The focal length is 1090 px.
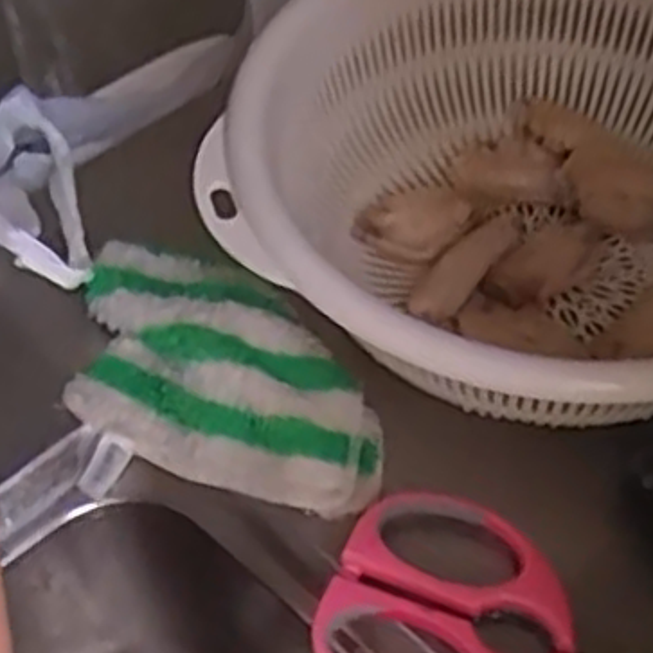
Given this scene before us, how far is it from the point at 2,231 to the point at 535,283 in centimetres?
23.4

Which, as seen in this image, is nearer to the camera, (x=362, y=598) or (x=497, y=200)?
(x=362, y=598)

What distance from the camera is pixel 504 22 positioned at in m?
0.563

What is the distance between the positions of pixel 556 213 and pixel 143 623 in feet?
0.951

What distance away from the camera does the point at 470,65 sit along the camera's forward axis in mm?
570

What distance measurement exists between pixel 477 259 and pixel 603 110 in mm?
131

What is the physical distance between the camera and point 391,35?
54.5 cm

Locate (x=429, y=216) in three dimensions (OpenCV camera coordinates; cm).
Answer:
(4.9, -5.1, 52.1)

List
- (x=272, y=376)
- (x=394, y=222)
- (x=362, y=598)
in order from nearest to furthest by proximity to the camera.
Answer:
(x=362, y=598) → (x=272, y=376) → (x=394, y=222)

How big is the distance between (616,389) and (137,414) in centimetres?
21.4

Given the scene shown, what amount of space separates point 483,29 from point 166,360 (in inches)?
9.21

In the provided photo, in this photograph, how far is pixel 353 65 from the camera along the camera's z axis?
53.5 cm

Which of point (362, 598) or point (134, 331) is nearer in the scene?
point (362, 598)

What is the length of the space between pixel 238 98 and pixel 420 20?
134mm

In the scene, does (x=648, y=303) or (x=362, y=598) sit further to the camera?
(x=648, y=303)

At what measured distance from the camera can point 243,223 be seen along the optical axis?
0.425 meters

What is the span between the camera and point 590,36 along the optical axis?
55.9cm

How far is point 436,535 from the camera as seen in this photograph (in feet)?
1.483

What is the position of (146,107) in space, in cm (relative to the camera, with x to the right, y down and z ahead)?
(-10.7, -13.2, 69.7)

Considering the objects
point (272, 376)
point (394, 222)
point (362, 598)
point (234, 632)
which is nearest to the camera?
point (362, 598)

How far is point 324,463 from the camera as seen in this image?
1.468ft

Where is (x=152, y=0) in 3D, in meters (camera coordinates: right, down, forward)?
(-0.182, -0.344, 1.232)

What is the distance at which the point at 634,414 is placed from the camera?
42.5cm
